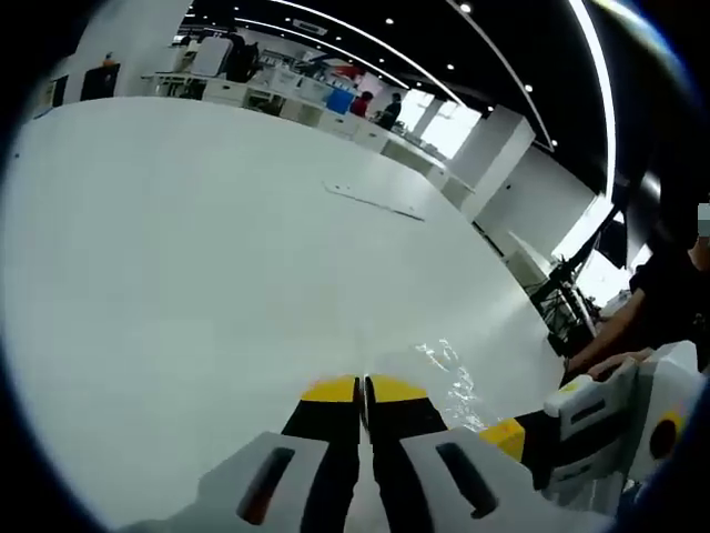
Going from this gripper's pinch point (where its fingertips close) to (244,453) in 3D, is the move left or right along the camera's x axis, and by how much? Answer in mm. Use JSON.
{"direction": "left", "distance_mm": 31}

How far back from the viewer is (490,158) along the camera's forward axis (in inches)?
132.22

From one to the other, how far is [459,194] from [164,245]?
4.148m

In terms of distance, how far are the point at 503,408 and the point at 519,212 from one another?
4.955 metres

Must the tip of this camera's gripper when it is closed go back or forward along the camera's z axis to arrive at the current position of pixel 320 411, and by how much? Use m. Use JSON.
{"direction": "back", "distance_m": 0.052}

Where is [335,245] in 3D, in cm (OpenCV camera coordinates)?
(-3.6, -3.1, 34.0)

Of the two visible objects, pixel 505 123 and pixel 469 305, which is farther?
pixel 505 123

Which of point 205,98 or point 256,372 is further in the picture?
point 205,98

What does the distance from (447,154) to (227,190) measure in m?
5.288

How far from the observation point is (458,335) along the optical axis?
334mm

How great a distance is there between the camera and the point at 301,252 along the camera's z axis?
0.960 ft

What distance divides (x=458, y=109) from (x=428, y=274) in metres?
5.837

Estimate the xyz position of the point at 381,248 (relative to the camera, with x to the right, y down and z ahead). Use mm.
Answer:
(35, -32, 400)

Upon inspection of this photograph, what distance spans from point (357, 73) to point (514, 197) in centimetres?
516.6

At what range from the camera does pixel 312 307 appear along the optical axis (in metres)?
0.242

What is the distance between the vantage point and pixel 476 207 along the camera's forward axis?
3960mm

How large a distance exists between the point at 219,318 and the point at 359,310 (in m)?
0.157

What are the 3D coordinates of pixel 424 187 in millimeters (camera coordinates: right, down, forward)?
(292, -366, 1006)

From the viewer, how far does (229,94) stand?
1318 mm

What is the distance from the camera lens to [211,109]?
0.560 metres

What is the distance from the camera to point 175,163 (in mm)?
281

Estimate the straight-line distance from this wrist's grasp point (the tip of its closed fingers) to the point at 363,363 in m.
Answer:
0.107

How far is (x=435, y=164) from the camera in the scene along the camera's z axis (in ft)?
9.066

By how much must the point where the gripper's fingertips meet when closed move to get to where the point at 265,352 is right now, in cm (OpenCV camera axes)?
(-7.8, 2.2, 5.5)

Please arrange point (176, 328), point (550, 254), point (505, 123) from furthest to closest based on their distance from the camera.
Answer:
point (550, 254) → point (505, 123) → point (176, 328)

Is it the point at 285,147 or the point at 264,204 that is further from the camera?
the point at 285,147

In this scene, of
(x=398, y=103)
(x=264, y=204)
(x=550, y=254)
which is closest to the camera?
(x=264, y=204)
